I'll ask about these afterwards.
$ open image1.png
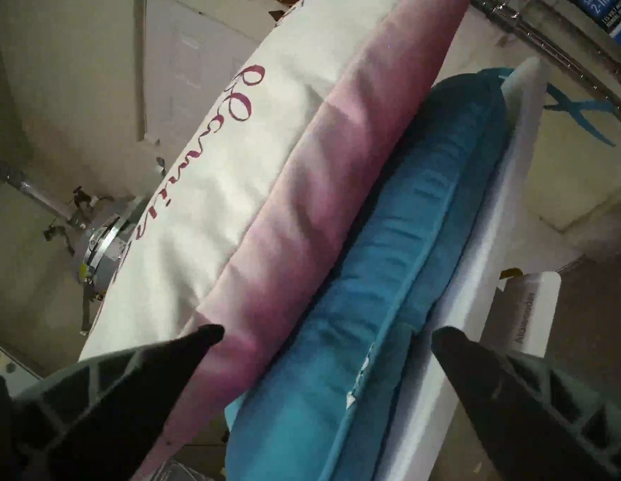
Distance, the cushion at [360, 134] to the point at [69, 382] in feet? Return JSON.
{"answer_ft": 0.6}
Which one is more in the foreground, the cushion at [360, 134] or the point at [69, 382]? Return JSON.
{"answer": "point at [69, 382]"}
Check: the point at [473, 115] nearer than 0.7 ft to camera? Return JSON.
{"answer": false}
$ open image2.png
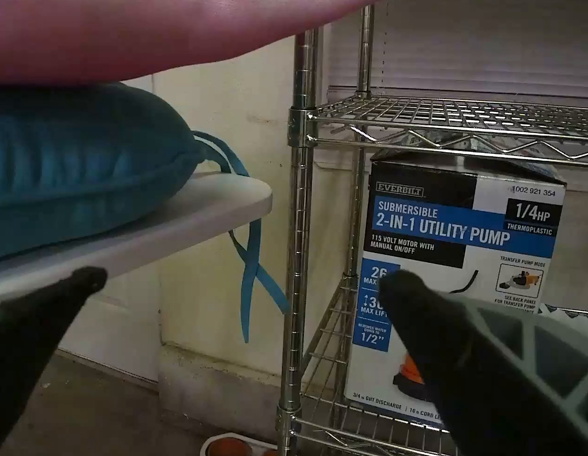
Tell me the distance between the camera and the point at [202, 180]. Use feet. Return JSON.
{"answer_ft": 1.3}
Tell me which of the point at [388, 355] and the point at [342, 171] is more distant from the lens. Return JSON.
{"answer": "point at [342, 171]"}
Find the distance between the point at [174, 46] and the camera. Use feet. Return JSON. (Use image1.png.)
{"answer_ft": 4.4}
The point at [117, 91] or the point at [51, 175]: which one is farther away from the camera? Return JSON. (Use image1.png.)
{"answer": "point at [51, 175]"}
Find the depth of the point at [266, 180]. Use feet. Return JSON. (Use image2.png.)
{"answer_ft": 3.6}
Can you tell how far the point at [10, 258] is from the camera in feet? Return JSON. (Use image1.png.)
{"answer_ft": 6.7}
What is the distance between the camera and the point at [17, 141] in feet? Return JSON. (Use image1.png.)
{"answer_ft": 7.2}
